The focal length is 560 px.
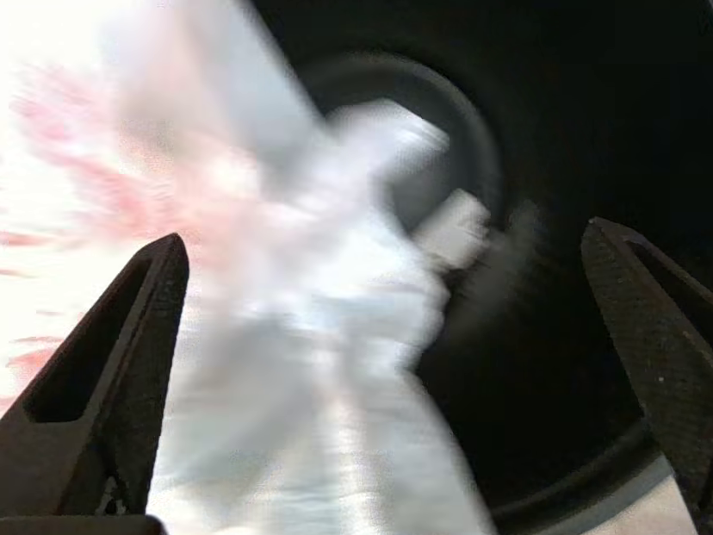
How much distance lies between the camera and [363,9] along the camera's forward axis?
0.329 meters

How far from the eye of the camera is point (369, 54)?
377mm

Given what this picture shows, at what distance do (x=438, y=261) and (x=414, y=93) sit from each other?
0.386ft

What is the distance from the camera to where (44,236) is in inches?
18.06

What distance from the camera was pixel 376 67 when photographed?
38.4cm

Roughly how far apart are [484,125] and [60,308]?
372 millimetres

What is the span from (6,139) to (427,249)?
13.39 inches

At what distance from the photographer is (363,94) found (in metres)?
0.393

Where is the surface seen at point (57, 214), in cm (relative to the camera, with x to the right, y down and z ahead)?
(-24.7, -4.4, 45.4)

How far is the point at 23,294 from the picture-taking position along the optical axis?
18.43 inches

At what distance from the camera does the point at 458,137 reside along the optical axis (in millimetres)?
396

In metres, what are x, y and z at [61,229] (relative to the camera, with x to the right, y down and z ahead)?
(-0.245, -0.031, 0.457)

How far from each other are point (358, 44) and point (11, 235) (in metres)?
0.326

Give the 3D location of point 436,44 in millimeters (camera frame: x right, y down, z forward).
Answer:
(48, -137, 348)

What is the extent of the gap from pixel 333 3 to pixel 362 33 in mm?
37

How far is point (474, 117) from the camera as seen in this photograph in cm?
37.7

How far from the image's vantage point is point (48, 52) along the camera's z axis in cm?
41.8

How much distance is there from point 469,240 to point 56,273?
339mm
